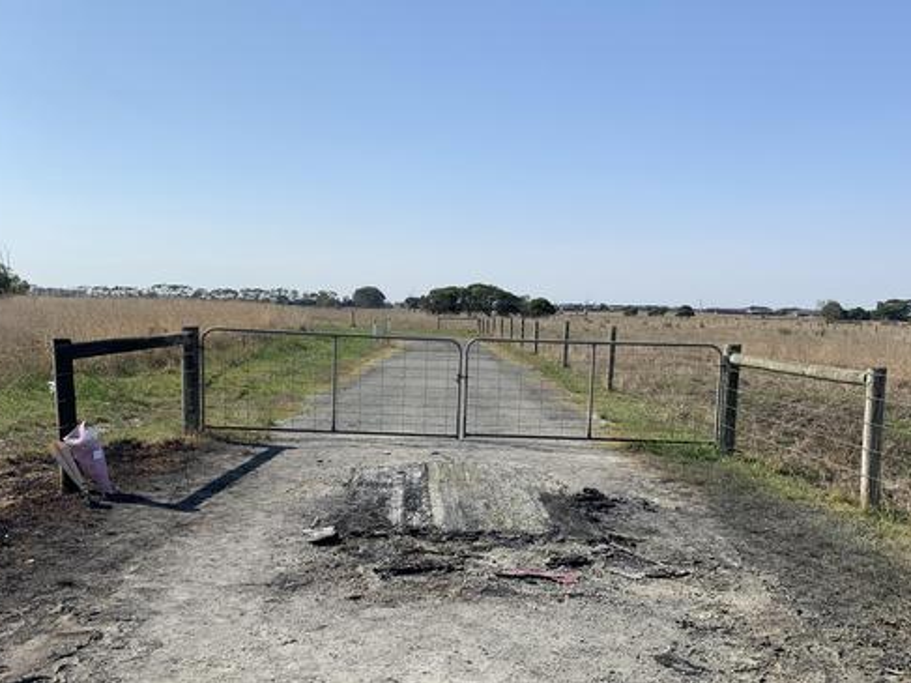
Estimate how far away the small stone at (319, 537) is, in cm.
571.9
